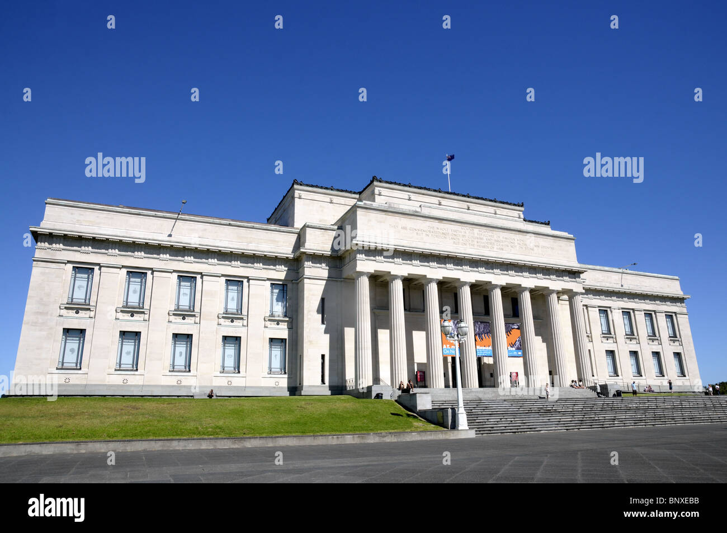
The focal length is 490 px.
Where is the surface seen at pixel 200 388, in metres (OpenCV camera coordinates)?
(-12.55, 9.43, 38.06)

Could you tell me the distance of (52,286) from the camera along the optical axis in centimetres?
3600

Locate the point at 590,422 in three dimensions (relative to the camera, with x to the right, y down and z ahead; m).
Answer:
(14.55, 9.99, 31.66)

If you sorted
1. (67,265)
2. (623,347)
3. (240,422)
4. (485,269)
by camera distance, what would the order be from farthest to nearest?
(623,347), (485,269), (67,265), (240,422)

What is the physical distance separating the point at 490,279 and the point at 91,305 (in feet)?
106

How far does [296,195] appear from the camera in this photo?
48375mm

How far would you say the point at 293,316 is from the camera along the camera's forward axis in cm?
4259

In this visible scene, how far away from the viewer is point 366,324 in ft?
129

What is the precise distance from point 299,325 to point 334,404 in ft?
39.4

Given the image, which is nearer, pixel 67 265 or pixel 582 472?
pixel 582 472

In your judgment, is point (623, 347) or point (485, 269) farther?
point (623, 347)

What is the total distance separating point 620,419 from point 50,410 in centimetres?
3465

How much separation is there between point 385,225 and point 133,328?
21532mm

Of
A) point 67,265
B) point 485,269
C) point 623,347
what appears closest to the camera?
point 67,265

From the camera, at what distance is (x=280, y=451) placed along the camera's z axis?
1745 cm

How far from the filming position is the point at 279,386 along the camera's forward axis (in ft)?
133

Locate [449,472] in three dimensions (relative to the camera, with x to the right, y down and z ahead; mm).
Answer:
(1893, 4539, 10906)

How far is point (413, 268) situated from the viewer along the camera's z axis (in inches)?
1645

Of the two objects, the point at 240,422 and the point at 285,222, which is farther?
the point at 285,222

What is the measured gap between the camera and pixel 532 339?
147 ft

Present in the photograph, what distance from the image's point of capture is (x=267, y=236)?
143ft

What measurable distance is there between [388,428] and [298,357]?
54.6 ft
